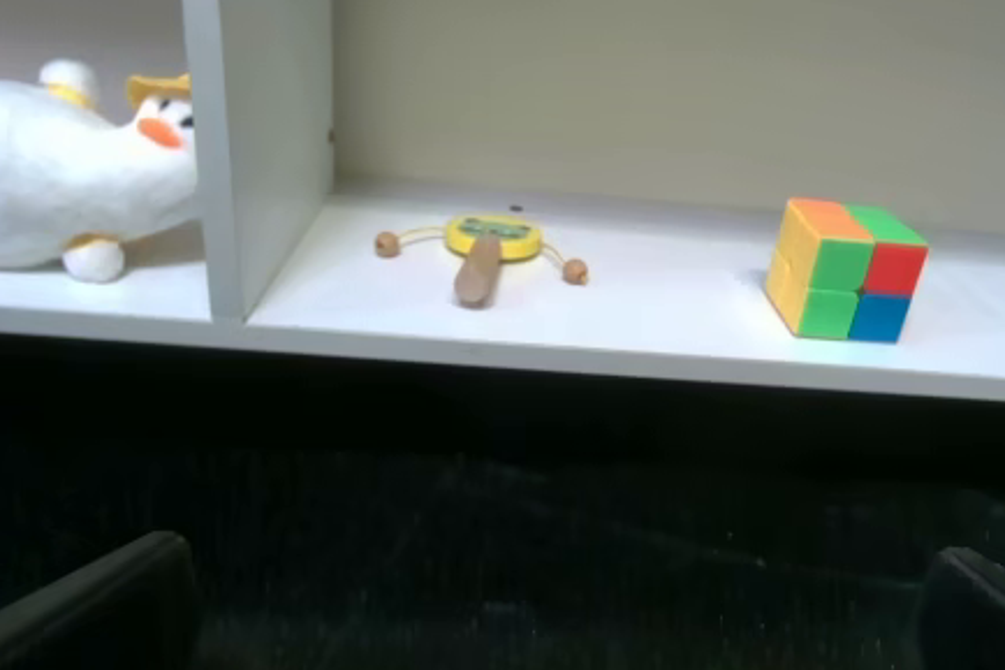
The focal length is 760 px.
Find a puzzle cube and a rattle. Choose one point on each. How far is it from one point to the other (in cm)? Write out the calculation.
Puzzle cube: at (848, 253), depth ≈ 32.1 cm
Rattle: at (494, 239), depth ≈ 37.9 cm
Gap across the image ≈ 15.5 cm
Depth gap = 37.9 - 32.1 = 5.8 cm
Straight-line distance = √(gap across the image² + depth gap²) = √(15.5² + 5.8²) = 16.5 cm
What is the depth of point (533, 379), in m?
0.47
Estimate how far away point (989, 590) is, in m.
0.09
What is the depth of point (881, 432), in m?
0.46
